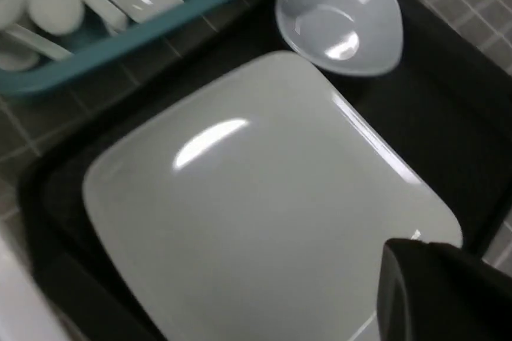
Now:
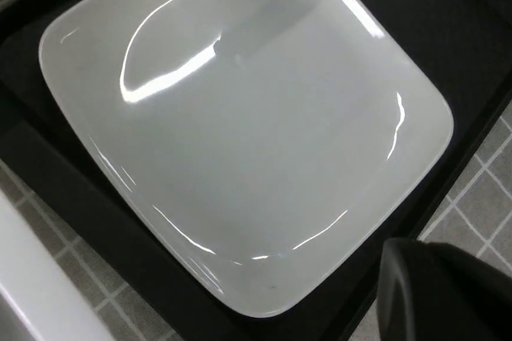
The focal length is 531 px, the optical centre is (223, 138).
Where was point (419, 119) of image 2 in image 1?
[433, 231]
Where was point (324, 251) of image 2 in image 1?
out of view
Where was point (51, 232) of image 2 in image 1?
out of view
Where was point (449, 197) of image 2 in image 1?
hidden
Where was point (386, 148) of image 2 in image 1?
hidden
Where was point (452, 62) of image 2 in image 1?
[460, 174]
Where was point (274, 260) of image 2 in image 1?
out of view
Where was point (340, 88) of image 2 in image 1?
[358, 202]
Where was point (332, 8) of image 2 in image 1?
[346, 128]
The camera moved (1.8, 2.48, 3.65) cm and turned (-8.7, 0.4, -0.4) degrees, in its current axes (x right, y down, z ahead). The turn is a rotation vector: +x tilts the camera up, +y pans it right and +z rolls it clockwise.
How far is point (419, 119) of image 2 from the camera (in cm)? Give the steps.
Same point in image 1: (433, 231)
Lens distortion: small
Corrected for the turn = (433, 231) rotated by (8.7, -0.4, 0.4) degrees = (425, 151)
Disparity in y = 151 - 119 = 32 px
Pixels from centre = 151 - 138 = 13 px
Depth = (focal length · move down - pixels from centre · move ahead) / disparity = (531 · 2.48 - 13 · 3.65) / 32 = (1316.88 - 47.45) / 32 = 1269.43 / 32 = 39.7 cm
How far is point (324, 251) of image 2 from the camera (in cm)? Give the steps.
Same point in image 1: out of view, so can't triangulate
Depth ≈ 36.0 cm
